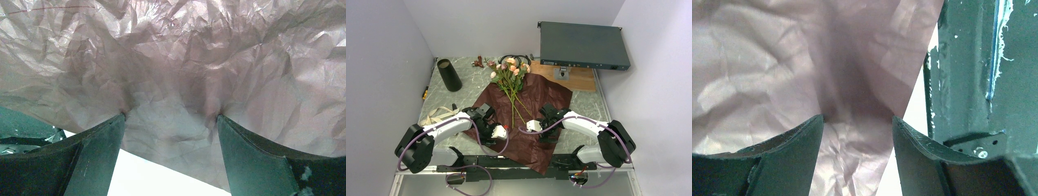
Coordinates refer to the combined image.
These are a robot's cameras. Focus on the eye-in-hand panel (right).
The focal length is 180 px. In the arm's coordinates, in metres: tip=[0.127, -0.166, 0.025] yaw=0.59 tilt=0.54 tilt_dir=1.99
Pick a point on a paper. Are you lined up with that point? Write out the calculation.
Paper: at (773, 61)
Spot straight below the gripper: (856, 111)
Error right in the image ~ -0.067 m
Error up in the image ~ 0.047 m
Image right, in the arm's axes = (cos(yaw), sin(yaw)) = (cos(0.59), sin(0.59)) = (0.831, 0.556)
Image up, in the arm's axes = (-sin(yaw), cos(yaw)) = (-0.556, 0.831)
Move = error right * image right + error up * image up = -0.067 * (0.831, 0.556) + 0.047 * (-0.556, 0.831) = (-0.082, 0.002) m
Target = tip + move = (0.127, -0.166) + (-0.082, 0.002) = (0.045, -0.164) m
Length of the move = sqrt((-0.082)**2 + 0.002**2) = 0.082 m
Lined up (within 0.02 m)? 0.082 >= 0.02, so no
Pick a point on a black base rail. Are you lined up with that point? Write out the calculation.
Black base rail: at (977, 61)
Spot straight below the gripper: (856, 111)
Error right in the image ~ 0.113 m
Error up in the image ~ 0.046 m
Image right, in the arm's axes = (cos(yaw), sin(yaw)) = (cos(0.59), sin(0.59)) = (0.831, 0.556)
Image up, in the arm's axes = (-sin(yaw), cos(yaw)) = (-0.556, 0.831)
Move = error right * image right + error up * image up = 0.113 * (0.831, 0.556) + 0.046 * (-0.556, 0.831) = (0.068, 0.101) m
Target = tip + move = (0.127, -0.166) + (0.068, 0.101) = (0.195, -0.065) m
Length of the move = sqrt(0.068**2 + 0.101**2) = 0.122 m
Lined up (within 0.02 m)? 0.122 >= 0.02, so no
